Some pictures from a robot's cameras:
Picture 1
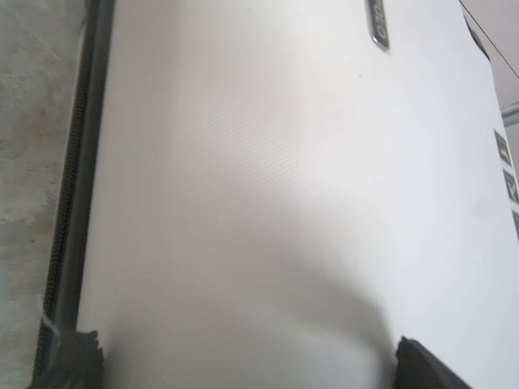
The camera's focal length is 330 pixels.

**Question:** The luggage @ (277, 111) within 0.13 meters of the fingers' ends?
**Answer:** yes

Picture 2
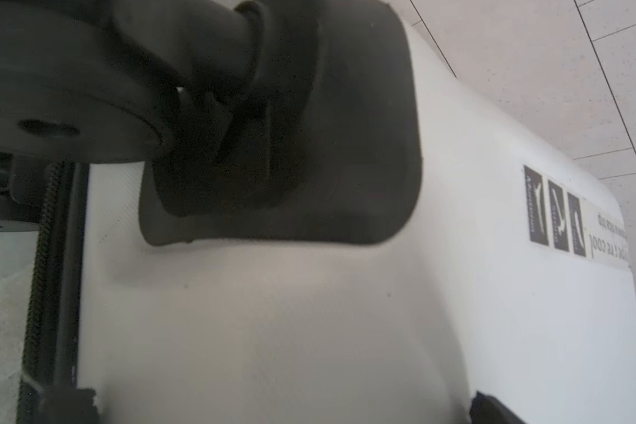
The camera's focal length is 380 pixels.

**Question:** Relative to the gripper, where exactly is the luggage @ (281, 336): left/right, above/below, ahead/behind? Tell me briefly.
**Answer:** Should be 0.001 meters right, 0.028 meters up and 0.003 meters back.

